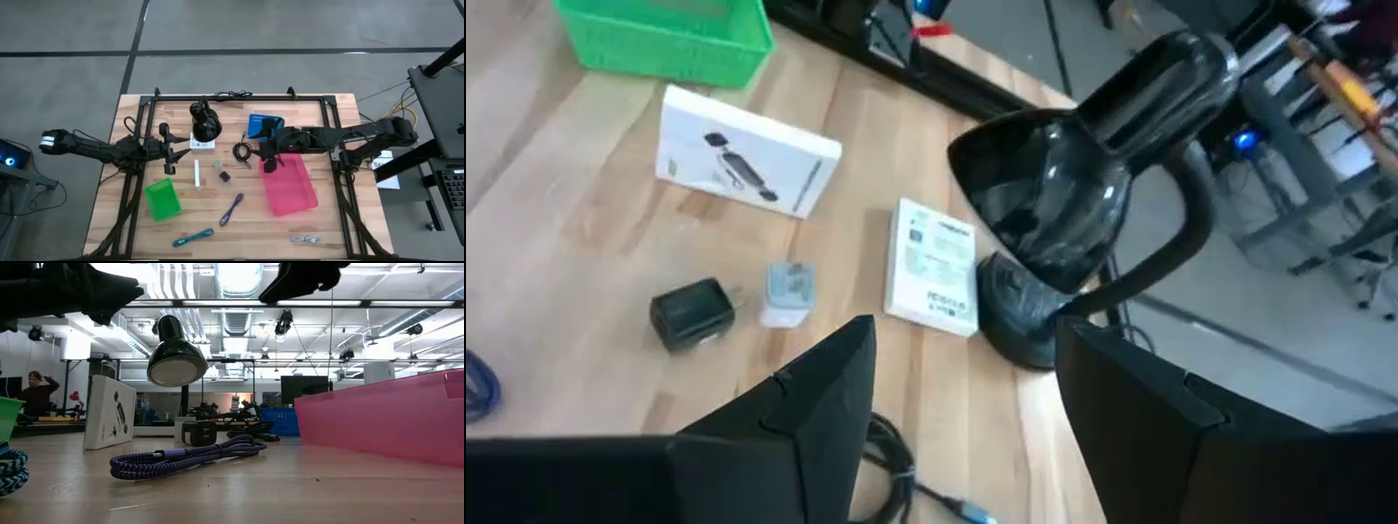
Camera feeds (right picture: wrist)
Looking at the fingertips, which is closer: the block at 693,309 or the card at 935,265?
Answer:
My pick is the block.
